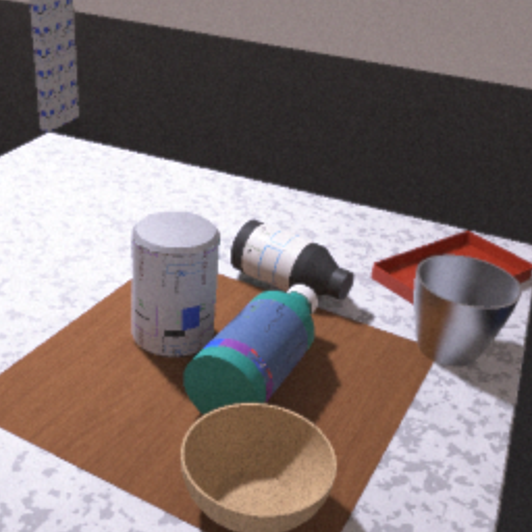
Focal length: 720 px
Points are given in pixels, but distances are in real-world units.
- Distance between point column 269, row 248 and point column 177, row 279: 157 mm
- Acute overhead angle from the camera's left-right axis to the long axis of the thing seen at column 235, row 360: 64°
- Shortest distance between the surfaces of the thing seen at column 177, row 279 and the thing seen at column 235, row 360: 22 mm
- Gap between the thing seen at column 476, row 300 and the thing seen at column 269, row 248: 65 mm
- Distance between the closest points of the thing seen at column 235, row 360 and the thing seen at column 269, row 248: 31 mm
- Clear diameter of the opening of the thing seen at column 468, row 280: 85 mm
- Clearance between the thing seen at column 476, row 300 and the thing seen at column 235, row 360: 85 mm
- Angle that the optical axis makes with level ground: 30°
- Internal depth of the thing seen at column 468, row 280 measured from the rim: 69 mm
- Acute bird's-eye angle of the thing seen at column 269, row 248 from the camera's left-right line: 34°
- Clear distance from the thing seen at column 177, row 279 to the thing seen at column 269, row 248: 81 mm
